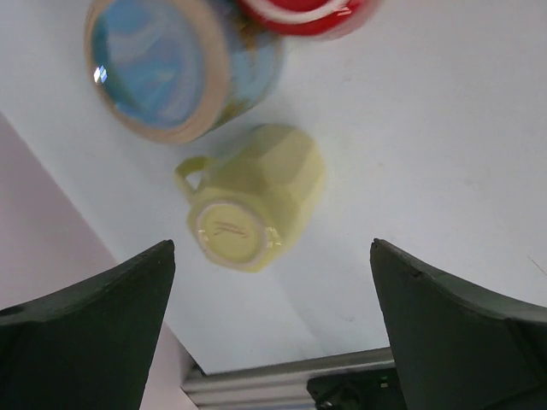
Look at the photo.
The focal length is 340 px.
Question: How far is the yellow mug at (253, 201) from where the fingertips are? Reply in plain English.
Answer: Distance from the fingertips to the yellow mug at (253, 201): 5.0 centimeters.

Question: Say whether the red mug at (331, 19) is left of the gripper.
Answer: No.

Question: Would the red mug at (331, 19) remain out ahead of the end effector after it moves 6 centimeters forward?
Answer: Yes.

